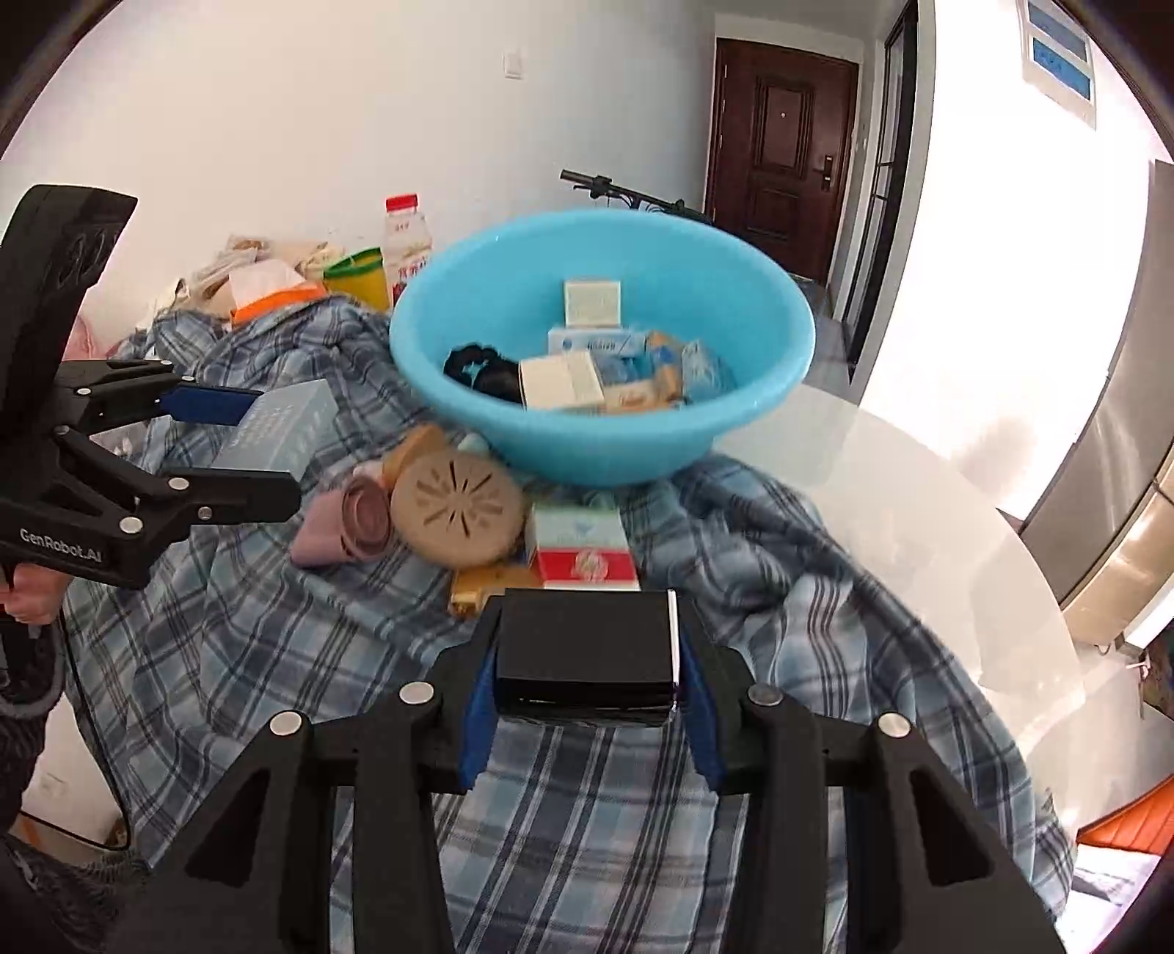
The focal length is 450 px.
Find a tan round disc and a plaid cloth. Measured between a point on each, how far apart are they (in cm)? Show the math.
Tan round disc: pixel (458, 508), depth ≈ 26.1 cm
Plaid cloth: pixel (588, 839), depth ≈ 16.6 cm
Gap across the image ≈ 17.2 cm
Depth gap = 26.1 - 16.6 = 9.5 cm
Distance = √(gap across the image² + depth gap²) = √(17.2² + 9.5²) = 19.6 cm
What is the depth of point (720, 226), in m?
3.454
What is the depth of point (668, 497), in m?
0.296
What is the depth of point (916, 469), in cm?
37.6
